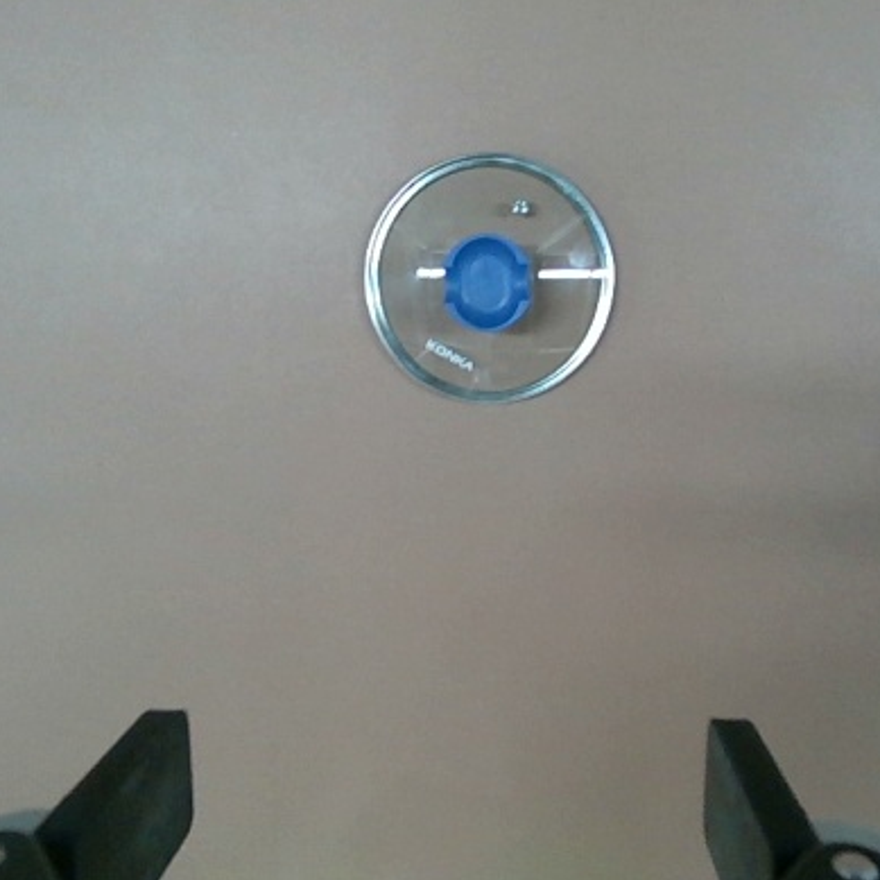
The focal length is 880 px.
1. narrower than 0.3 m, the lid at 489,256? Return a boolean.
true
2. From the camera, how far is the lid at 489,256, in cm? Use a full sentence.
The lid at 489,256 sits 55.6 cm from the camera.
